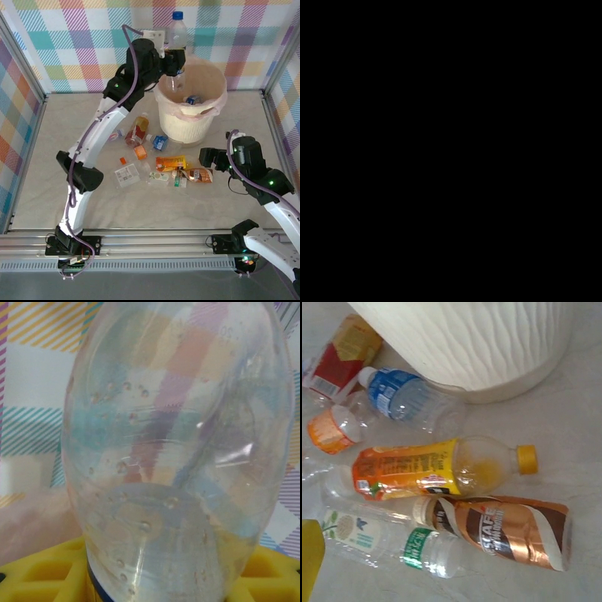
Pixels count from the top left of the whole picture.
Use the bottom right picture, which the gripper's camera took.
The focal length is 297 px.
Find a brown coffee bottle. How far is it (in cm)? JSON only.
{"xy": [506, 530], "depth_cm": 25.9}
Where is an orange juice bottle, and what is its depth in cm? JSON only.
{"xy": [438, 466], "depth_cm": 30.3}
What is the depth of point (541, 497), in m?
0.32
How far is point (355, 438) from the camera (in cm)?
39.7
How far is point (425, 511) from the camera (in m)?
0.32
